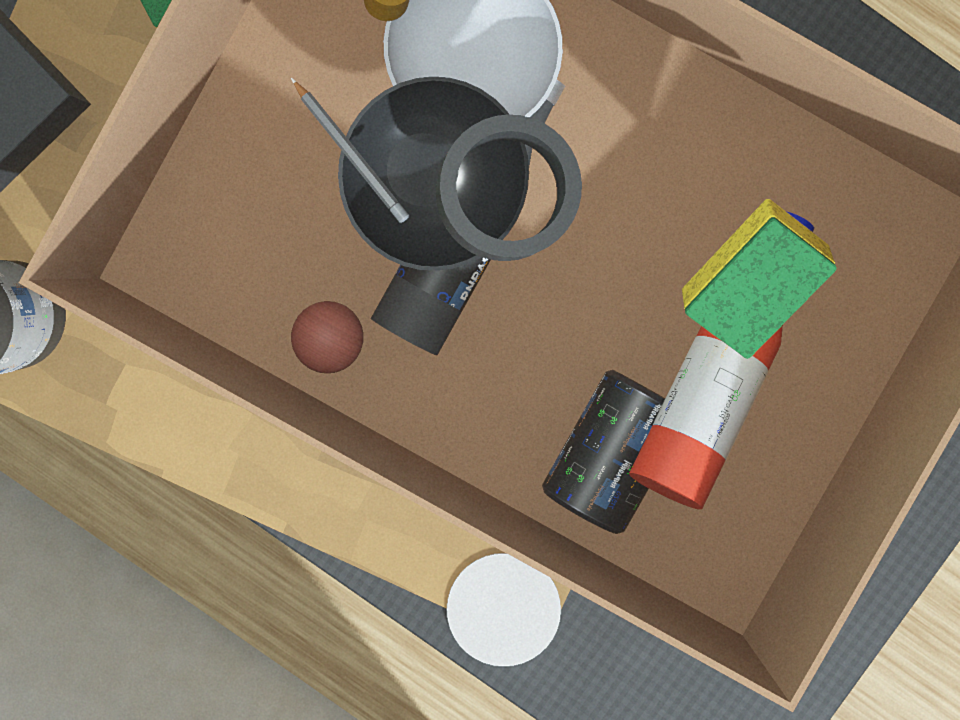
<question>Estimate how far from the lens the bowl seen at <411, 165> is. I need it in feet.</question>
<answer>4.2 feet from the camera.</answer>
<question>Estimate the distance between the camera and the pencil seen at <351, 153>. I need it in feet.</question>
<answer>Its depth is about 4.0 feet.</answer>
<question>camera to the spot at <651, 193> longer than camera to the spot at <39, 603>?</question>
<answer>No</answer>
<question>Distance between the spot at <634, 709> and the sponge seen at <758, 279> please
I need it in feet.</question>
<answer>I get 1.3 feet.</answer>
